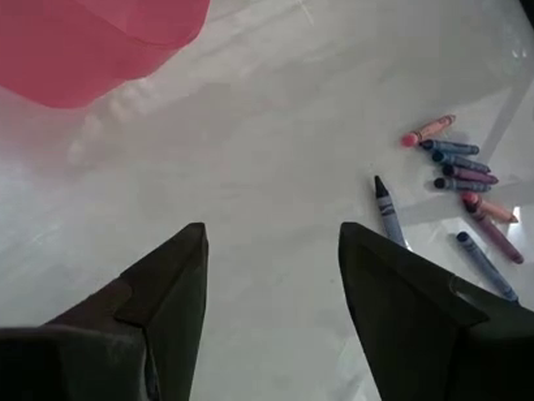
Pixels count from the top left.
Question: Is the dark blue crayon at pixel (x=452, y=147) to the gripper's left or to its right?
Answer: right

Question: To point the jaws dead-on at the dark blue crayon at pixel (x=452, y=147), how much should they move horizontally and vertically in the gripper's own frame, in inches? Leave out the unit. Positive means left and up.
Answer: -6.6, -1.8

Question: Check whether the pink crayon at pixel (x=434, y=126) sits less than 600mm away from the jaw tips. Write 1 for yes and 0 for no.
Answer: 1

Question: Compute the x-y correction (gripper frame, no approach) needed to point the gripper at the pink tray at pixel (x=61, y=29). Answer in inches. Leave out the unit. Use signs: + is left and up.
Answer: 2.2, 2.1

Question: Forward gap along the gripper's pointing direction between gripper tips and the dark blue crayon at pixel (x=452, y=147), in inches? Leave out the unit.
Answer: 9.1

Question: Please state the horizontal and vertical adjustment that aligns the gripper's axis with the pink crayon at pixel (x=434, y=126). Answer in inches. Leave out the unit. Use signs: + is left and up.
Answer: -5.9, -1.1

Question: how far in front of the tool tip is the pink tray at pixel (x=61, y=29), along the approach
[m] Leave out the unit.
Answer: 0.019

